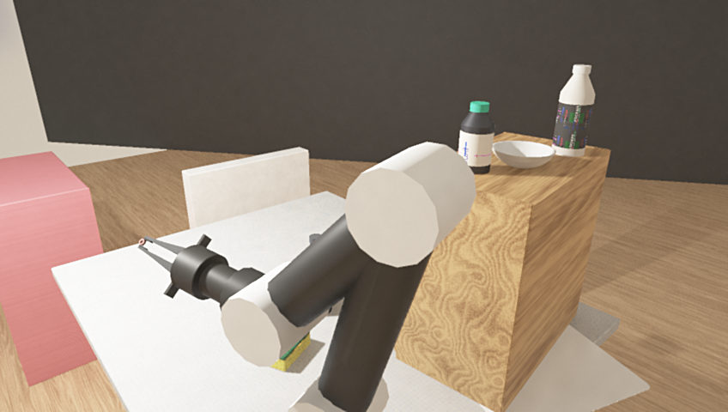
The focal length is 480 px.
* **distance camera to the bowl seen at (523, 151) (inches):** 35.4
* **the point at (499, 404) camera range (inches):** 32.4
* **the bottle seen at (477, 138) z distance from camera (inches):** 30.9
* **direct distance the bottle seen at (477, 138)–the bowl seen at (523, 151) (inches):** 6.3
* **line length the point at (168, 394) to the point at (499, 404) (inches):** 23.4
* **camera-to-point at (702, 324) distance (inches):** 87.4
